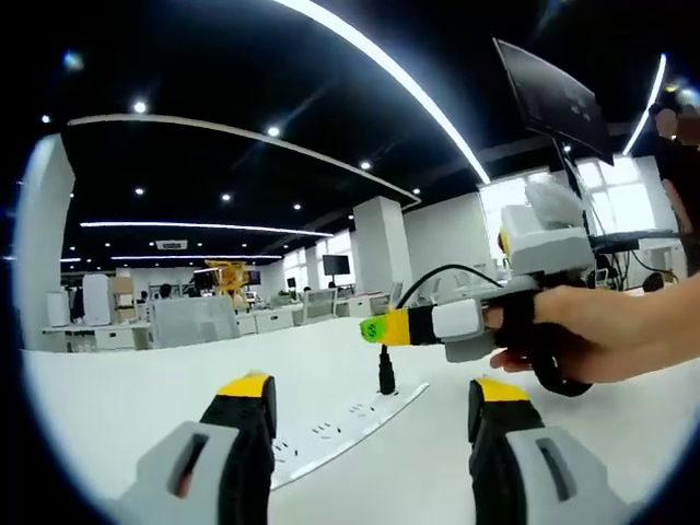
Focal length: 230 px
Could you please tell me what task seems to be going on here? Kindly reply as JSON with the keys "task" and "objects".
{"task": "plugging in or unplugging a cord at a power strip", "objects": ["power strip", "black plug with cord"]}
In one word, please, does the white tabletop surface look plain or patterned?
Plain
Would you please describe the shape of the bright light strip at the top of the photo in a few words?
A long, curved line
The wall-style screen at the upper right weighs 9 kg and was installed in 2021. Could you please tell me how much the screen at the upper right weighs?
9 kg
What depth does the camera see point <346, 172> at?
12.3 feet
How far away does the long white power strip at pixel <328, 424> sit from the point where this was shot?
0.6 feet
